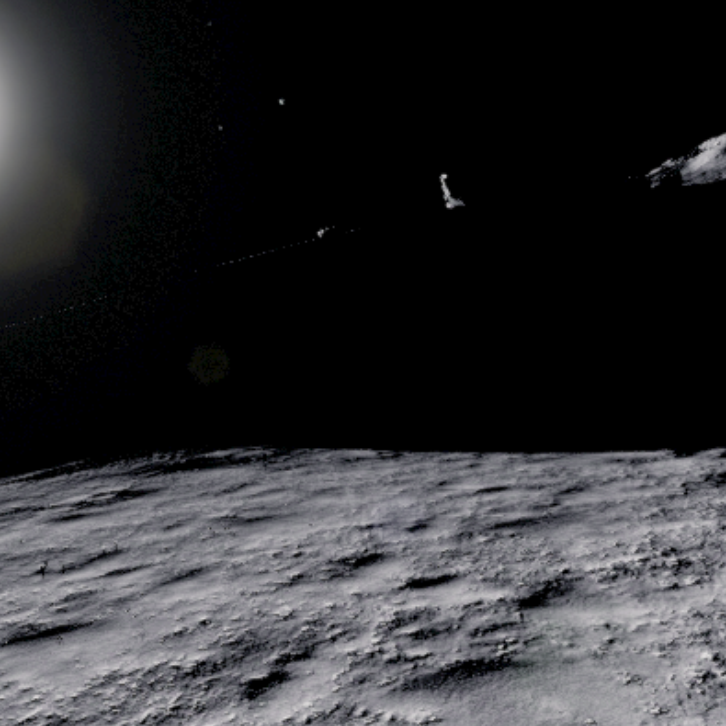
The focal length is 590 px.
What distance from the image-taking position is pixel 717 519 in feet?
24.0

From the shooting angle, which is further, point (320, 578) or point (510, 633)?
point (320, 578)

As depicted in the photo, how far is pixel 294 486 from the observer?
11537 mm

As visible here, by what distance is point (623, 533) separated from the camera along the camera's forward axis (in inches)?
280

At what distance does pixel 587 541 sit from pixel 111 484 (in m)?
11.0

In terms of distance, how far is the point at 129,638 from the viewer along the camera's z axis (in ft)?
16.8

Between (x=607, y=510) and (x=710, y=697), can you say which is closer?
(x=710, y=697)

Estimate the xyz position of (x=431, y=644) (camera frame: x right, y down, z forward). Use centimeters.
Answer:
(53, 229, 459)

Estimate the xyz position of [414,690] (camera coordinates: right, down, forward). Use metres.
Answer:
(0.35, 2.29, 3.90)

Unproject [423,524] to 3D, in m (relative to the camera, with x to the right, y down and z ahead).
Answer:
(0.81, 2.34, 8.19)

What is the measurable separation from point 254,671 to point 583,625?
8.70ft

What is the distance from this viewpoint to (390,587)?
594cm

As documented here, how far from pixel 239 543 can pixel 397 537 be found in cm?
231

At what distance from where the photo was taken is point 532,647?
174 inches

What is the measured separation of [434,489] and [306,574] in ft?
13.9

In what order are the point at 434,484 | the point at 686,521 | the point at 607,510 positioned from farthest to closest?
1. the point at 434,484
2. the point at 607,510
3. the point at 686,521

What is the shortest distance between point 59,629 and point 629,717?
5.20 m

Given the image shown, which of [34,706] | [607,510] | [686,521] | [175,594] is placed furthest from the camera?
[607,510]

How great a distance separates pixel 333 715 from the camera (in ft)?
11.9

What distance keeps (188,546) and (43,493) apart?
7.60m

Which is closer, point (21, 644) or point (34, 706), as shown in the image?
point (34, 706)

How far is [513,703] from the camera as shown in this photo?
367 cm

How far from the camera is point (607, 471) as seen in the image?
34.5 ft
